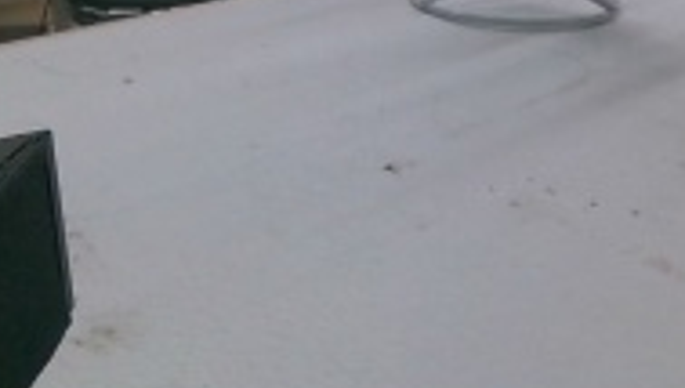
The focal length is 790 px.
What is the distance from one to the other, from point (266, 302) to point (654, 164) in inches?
6.52

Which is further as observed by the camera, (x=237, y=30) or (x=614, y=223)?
(x=237, y=30)

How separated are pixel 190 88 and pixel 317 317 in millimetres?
187

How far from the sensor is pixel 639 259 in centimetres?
24.5

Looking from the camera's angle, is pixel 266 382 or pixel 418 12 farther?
pixel 418 12

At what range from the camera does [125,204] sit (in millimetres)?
278

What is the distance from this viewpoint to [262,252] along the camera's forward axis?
0.251 metres

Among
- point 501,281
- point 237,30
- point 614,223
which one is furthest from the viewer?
point 237,30

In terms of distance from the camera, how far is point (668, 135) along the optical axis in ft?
1.070

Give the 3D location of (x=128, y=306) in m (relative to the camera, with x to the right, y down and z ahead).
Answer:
(-0.060, 0.031, 0.227)

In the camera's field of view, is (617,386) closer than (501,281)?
Yes

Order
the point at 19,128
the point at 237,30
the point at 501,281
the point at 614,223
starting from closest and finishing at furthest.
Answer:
the point at 501,281 < the point at 614,223 < the point at 19,128 < the point at 237,30

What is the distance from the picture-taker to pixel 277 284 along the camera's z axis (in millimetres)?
236

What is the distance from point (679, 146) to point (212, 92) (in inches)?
8.23

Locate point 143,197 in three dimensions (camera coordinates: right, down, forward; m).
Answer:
(-0.071, 0.001, 0.283)

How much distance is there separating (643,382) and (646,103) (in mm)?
195

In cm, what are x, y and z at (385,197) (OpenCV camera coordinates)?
(1.6, 0.1, 28.2)

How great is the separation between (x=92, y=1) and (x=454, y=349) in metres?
1.198

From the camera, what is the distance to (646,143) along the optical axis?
1.047ft

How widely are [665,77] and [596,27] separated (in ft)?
0.284

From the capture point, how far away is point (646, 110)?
0.350 metres

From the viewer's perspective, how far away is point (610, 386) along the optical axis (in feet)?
0.646

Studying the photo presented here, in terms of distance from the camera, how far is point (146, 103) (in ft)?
1.183
